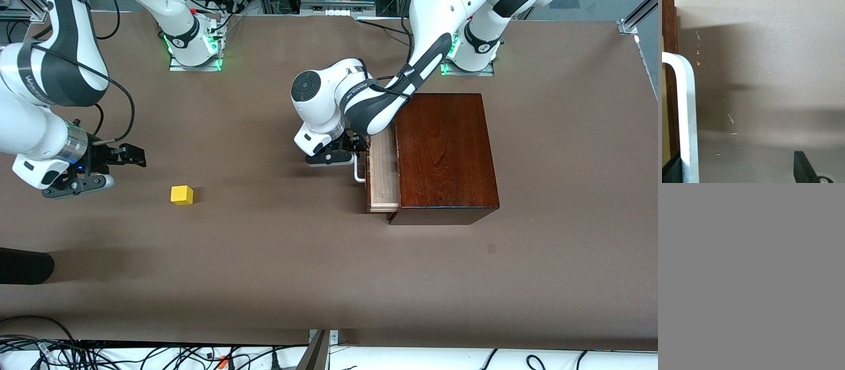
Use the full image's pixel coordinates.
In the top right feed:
> Would you need to slide right to line up with the white handle @ x=687, y=113? Reply YES or NO.
NO
> vertical distance from gripper axis to the white handle @ x=687, y=113 (tool frame) in metres? Leave out the unit. Use signs: + is down.
-0.047
